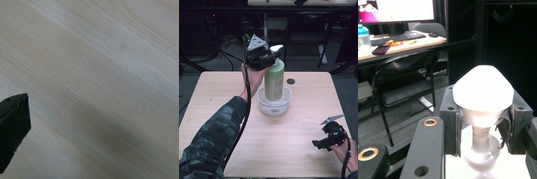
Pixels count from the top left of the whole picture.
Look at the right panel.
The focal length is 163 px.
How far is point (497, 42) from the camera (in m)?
1.326
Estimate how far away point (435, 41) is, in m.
1.254
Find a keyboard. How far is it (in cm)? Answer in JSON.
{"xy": [413, 34], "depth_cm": 141.5}
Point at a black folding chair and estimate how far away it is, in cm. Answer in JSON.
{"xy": [405, 80], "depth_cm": 130.4}
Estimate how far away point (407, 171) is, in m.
0.048
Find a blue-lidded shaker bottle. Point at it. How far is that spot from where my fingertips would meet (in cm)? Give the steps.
Where the fingertips would meet: at (479, 100), depth ≈ 11.4 cm
Blue-lidded shaker bottle: at (362, 36), depth ≈ 95.4 cm
Forward = object depth - fingertip depth = 95.4 - 11.4 = 84.0 cm
Right of the fingertips ≈ -62.3 cm
Down from the fingertips ≈ -32.1 cm
Straight-line distance = √(forward² + right² + down²) = √(84.0² + (-62.3)² + (-32.1)²) = 109.4 cm
